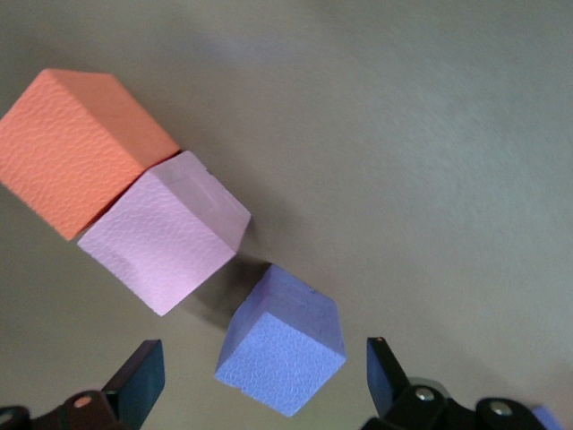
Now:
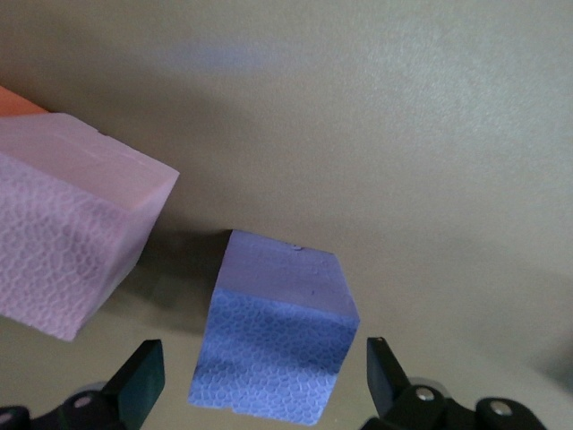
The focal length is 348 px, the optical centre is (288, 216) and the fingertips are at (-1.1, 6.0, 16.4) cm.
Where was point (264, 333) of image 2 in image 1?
[284, 348]
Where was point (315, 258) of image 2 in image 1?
[323, 302]
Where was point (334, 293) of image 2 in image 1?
[333, 335]
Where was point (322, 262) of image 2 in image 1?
[327, 307]
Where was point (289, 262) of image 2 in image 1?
[306, 301]
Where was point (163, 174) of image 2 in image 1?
[241, 214]
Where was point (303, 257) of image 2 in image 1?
[315, 299]
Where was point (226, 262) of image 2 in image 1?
[269, 291]
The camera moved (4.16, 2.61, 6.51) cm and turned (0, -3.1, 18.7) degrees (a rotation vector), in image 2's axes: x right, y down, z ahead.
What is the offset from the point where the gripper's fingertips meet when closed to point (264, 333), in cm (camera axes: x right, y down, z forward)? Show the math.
Same point in image 1: (284, 348)
Lens distortion: small
Without the rotation = (284, 348) rotated by (0, 3.1, -18.7) degrees = (345, 340)
Disparity in x = 345 − 264 = 81 px
Pixels from centre = 345 − 288 = 57 px
Depth = (focal length × move right − pixels from centre × move ahead) ÷ disparity = (348 × 4.16 − 57 × 6.51) ÷ 81 = (1447.68 − 371.07) ÷ 81 = 1076.61 ÷ 81 = 13.3 cm
Right of the camera = (x − centre x) × depth ÷ focal length = (264 − 288) × 13.3 ÷ 348 = -0.9 cm
Down from the camera = (y − centre y) × depth ÷ focal length = (333 − 216) × 13.3 ÷ 348 = 4.5 cm
Offset = (right, down, depth) − fingertips = (-0.9, 4.5, 13.3) − (-1.1, 6.0, 16.4) = (0.2, -1.5, -3.1) cm
Would closing now pinch that exact spot? no
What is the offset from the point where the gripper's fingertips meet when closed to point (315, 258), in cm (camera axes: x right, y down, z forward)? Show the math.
Same point in image 1: (323, 302)
Lens distortion: small
Without the rotation = (323, 302) rotated by (0, 3.1, -18.7) degrees = (368, 284)
Disparity in x = 368 − 315 = 53 px
Pixels from centre = 368 − 288 = 80 px
Depth = (focal length × move right − pixels from centre × move ahead) ÷ disparity = (348 × 4.16 − 80 × 6.51) ÷ 53 = (1447.68 − 520.8) ÷ 53 = 926.88 ÷ 53 = 17.5 cm
Right of the camera = (x − centre x) × depth ÷ focal length = (315 − 288) × 17.5 ÷ 348 = 1.4 cm
Down from the camera = (y − centre y) × depth ÷ focal length = (258 − 216) × 17.5 ÷ 348 = 2.1 cm
Offset = (right, down, depth) − fingertips = (1.4, 2.1, 17.5) − (-1.1, 6.0, 16.4) = (2.5, -3.9, 1.1) cm
Would closing now pinch that exact spot? no
